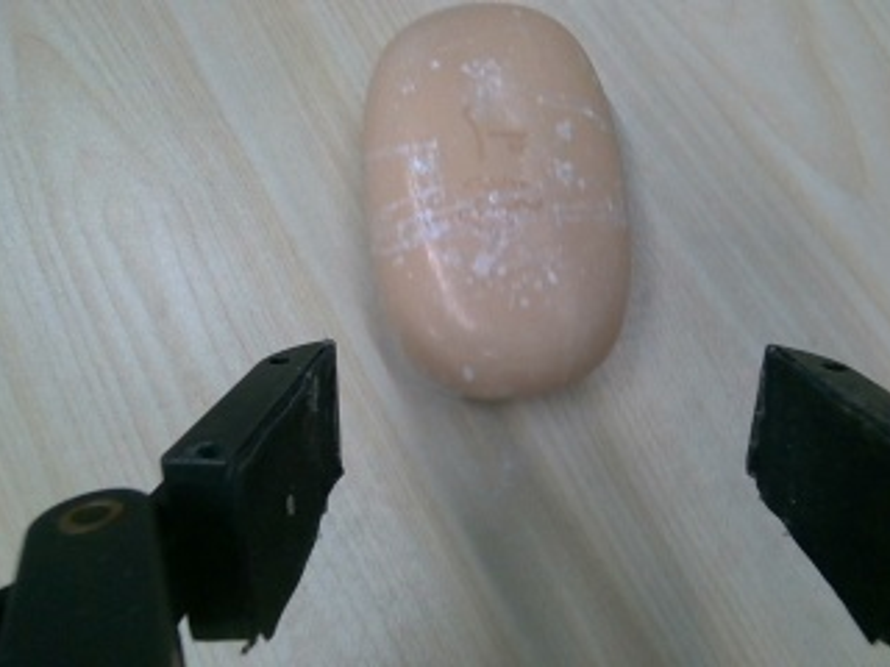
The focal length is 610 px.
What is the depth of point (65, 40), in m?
0.160
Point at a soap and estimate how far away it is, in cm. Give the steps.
Pixel: (496, 195)
Endpoints: (368, 213), (623, 188)
Span in pixels = √((623 − 368)² + (213 − 188)²) = 256 px
Actual span ≈ 5.5 cm
Distance = focal length × actual span ÷ span in pixels = 610 × 5.5 ÷ 256 = 13.1 cm
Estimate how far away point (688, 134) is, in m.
0.155
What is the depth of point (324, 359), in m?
0.087
